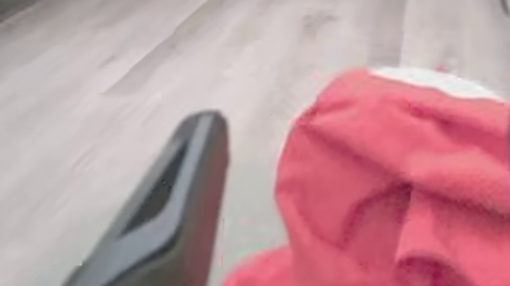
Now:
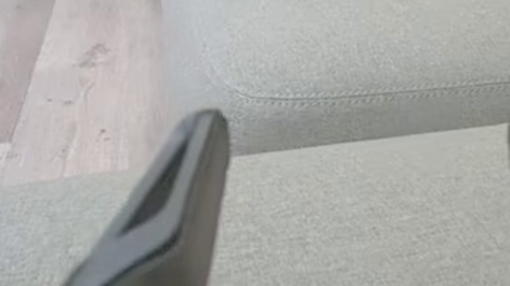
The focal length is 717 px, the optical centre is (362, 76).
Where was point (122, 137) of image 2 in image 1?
hidden
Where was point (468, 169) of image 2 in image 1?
out of view
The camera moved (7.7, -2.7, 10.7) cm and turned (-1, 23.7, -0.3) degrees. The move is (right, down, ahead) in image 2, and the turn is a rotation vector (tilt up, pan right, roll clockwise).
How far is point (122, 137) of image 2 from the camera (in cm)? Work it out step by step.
In image 1: hidden, so can't triangulate
Depth ≈ 120.3 cm
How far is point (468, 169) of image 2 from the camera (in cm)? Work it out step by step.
In image 1: out of view, so can't triangulate
Depth ≈ 40.0 cm
